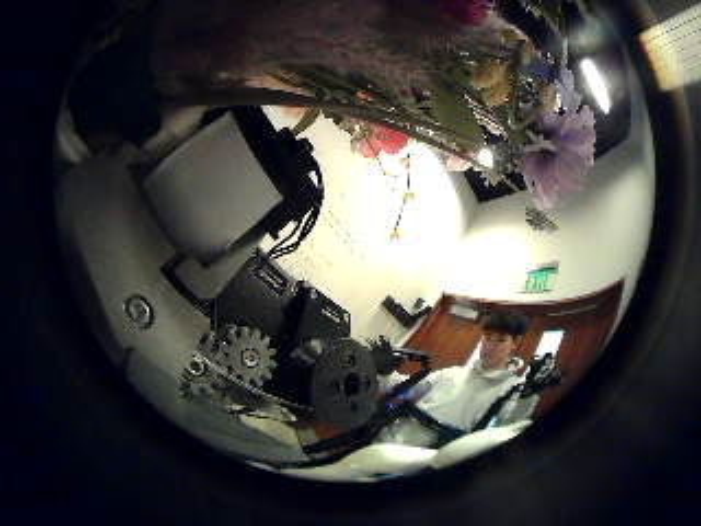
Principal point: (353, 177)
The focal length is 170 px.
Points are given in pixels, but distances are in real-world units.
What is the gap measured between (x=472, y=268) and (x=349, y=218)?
136.9 cm

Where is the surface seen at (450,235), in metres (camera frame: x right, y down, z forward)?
(1.137, 0.673, 1.706)

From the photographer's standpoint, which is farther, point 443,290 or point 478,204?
point 478,204

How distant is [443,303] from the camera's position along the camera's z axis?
1.250 m

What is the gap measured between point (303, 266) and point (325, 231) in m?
0.313

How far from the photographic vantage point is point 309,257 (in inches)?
44.87

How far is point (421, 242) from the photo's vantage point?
1.537m

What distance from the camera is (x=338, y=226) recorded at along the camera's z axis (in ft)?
4.236

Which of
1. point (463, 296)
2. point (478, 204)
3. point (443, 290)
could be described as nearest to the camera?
point (463, 296)

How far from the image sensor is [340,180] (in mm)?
1418

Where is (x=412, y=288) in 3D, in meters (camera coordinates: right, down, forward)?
(0.573, 1.051, 1.344)

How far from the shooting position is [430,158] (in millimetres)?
1965

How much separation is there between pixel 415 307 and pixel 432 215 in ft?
3.191

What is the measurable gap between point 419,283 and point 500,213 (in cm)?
133.5

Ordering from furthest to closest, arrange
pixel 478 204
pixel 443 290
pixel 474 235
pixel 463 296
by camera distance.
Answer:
pixel 478 204 → pixel 474 235 → pixel 443 290 → pixel 463 296

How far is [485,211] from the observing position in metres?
1.846

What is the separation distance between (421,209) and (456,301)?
99.7 cm

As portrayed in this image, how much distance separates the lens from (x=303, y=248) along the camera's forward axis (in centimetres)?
114.3

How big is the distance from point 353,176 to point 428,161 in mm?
1046

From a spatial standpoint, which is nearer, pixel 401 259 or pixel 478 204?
pixel 401 259

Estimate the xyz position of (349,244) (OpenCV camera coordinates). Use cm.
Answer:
(-2.7, 53.2, 127.6)

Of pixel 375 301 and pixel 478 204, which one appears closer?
pixel 375 301

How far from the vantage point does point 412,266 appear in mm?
1418
